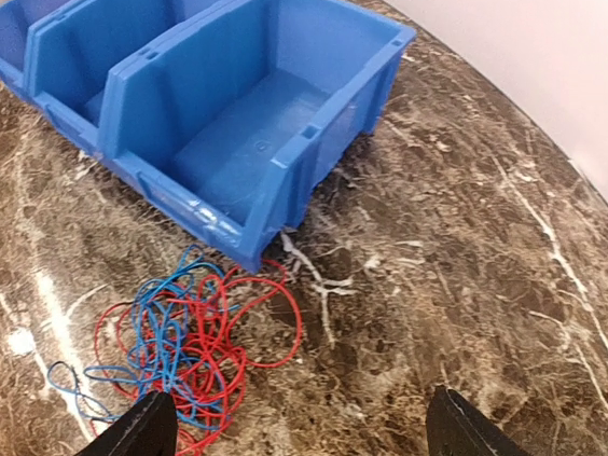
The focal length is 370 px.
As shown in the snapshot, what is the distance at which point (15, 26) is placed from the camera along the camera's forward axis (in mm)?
323

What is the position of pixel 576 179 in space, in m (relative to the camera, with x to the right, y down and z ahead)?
(0.344, -0.061, 0.378)

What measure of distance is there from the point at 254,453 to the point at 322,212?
0.658 feet

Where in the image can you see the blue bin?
(321, 150)

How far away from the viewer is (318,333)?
26.8cm

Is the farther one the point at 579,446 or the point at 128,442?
the point at 579,446

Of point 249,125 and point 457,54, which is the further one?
point 457,54

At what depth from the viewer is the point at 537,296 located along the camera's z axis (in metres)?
0.30

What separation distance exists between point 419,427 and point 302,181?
0.20 meters

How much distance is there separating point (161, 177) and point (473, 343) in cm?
27.8

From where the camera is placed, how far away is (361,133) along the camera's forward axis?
1.207 feet

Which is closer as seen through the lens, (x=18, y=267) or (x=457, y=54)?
(x=18, y=267)

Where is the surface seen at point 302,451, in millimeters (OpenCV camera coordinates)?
(-1, 155, 226)

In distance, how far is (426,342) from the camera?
0.27 meters

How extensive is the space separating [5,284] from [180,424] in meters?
0.20

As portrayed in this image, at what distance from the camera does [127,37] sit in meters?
0.35

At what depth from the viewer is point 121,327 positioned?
0.25 meters

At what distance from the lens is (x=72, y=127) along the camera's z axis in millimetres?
280
